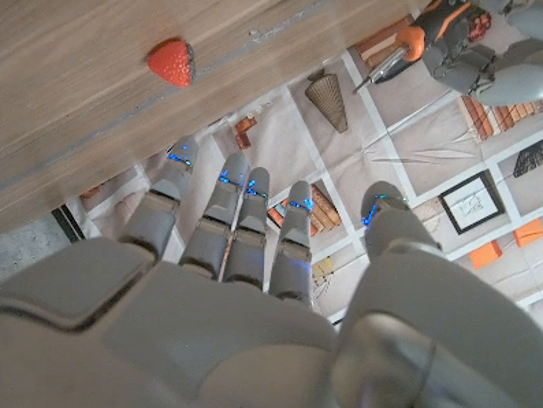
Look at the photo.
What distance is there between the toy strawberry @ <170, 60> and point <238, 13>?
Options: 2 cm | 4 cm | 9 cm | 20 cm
9 cm
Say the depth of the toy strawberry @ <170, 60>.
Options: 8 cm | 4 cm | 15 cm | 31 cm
31 cm
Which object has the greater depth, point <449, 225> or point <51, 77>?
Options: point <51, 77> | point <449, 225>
point <449, 225>
